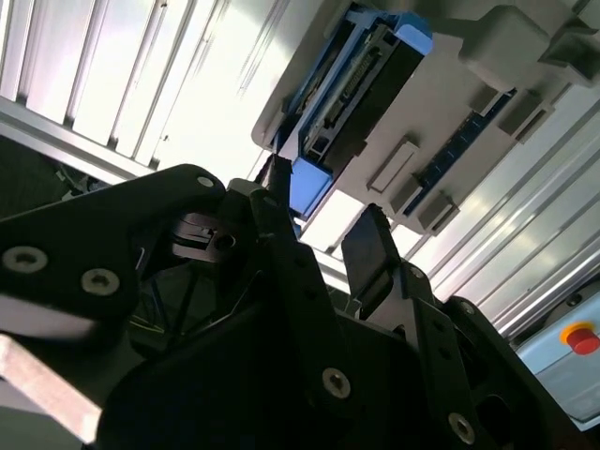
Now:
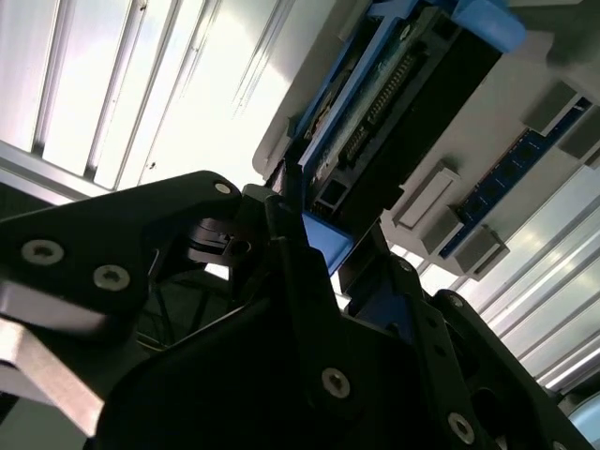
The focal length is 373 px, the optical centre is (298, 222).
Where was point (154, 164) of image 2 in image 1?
[167, 137]
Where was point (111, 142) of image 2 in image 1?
[131, 117]
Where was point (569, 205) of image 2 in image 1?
[509, 175]
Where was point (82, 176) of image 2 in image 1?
[105, 146]
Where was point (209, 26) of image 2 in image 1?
[218, 22]
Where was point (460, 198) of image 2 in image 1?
[421, 167]
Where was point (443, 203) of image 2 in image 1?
[407, 172]
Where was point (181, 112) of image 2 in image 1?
[192, 93]
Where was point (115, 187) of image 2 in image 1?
[133, 157]
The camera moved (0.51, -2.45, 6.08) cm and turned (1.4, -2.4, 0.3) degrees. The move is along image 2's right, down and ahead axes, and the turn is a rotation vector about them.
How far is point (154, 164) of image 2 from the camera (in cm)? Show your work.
In image 1: (167, 137)
Lens distortion: small
Corrected for the turn = (167, 137) rotated by (-1.4, 2.4, -0.3) degrees = (185, 148)
Parallax in x = 185 - 154 = 31 px
Pixels from centre = 185 - 298 = -113 px
Depth = (focal length * move right - pixels from centre * move ahead) / parallax = (373 * 0.51 - (-113) * 6.08) / 31 = (190.23 - (-687.04)) / 31 = 877.27 / 31 = 28.3 cm
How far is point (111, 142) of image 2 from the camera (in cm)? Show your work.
In image 1: (131, 117)
Lens distortion: small
Corrected for the turn = (131, 117) rotated by (-1.4, 2.4, -0.3) degrees = (150, 129)
Parallax in x = 150 - 111 = 39 px
Pixels from centre = 150 - 298 = -148 px
Depth = (focal length * move right - pixels from centre * move ahead) / parallax = (373 * 0.51 - (-148) * 6.08) / 39 = (190.23 - (-899.84)) / 39 = 1090.07 / 39 = 28.0 cm
